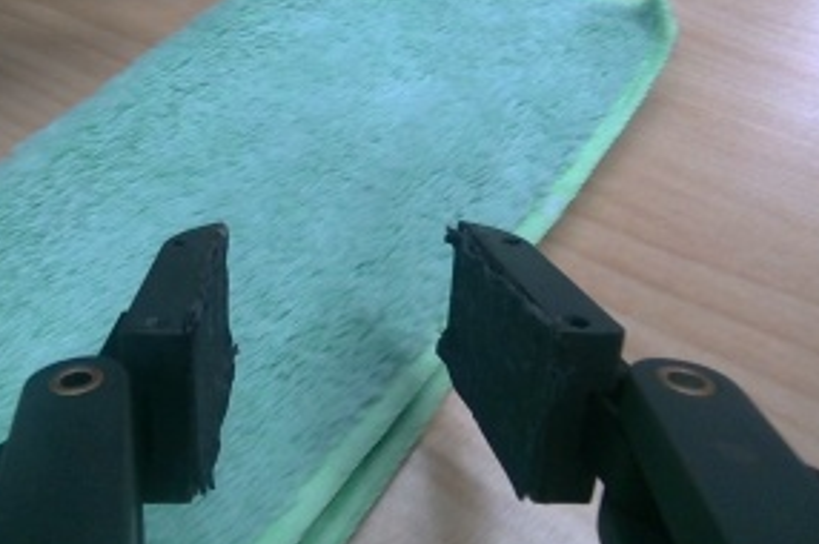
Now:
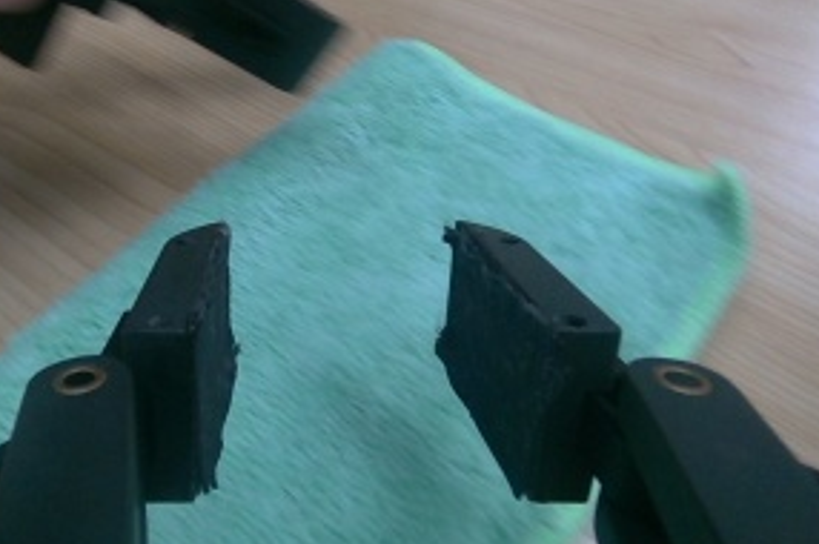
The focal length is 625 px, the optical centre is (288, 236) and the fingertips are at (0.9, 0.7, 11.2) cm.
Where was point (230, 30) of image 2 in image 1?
out of view
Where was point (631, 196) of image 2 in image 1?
[572, 19]
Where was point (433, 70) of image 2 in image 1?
out of view
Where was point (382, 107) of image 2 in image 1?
out of view
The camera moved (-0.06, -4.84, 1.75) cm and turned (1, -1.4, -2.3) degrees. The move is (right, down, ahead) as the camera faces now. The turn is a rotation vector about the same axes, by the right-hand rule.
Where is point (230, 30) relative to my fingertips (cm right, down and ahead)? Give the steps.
Match in image 1: out of view, so can't triangulate
Depth: about 15.7 cm
Right of the camera = (x - centre x) * depth / focal length = (230 - 288) * 15.7 / 625 = -1.5 cm
Down from the camera = (y - centre y) * depth / focal length = (30 - 236) * 15.7 / 625 = -5.2 cm
Offset = (right, down, depth) - fingertips = (-1.5, -5.2, 15.7) - (0.9, 0.7, 11.2) = (-2.4, -5.9, 4.5) cm
Would the fingertips close on that exact spot? no
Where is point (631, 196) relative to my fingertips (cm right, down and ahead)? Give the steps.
Match in image 1: (572, 19)
Lens distortion: small
With the camera's turn undone = (572, 19) rotated by (-1, 1.4, 2.3) degrees = (597, 41)
Shift in y = 41 - 196 = -155 px
Pixels from centre = 41 - 236 = -195 px
Depth = (focal length * move down - pixels from centre * move ahead) / shift = (625 * (-4.84) - (-195) * 1.75) / (-155) = (-3025 - (-341.25)) / (-155) = -2683.75 / (-155) = 17.3 cm
Right of the camera = (x - centre x) * depth / focal length = (631 - 288) * 17.3 / 625 = 9.5 cm
Down from the camera = (y - centre y) * depth / focal length = (196 - 236) * 17.3 / 625 = -1.1 cm
Offset = (right, down, depth) - fingertips = (9.5, -1.1, 17.3) - (0.9, 0.7, 11.2) = (8.6, -1.8, 6.1) cm
Would the fingertips close on that exact spot? no
